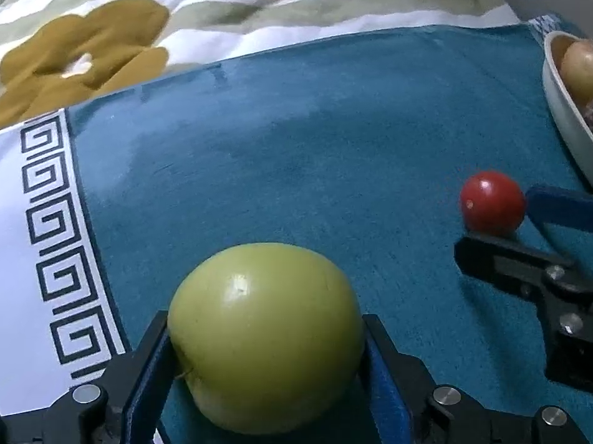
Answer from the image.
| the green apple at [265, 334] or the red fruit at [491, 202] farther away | red fruit |
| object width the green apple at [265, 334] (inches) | 1.9 |
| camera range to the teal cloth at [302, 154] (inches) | 6.6 |
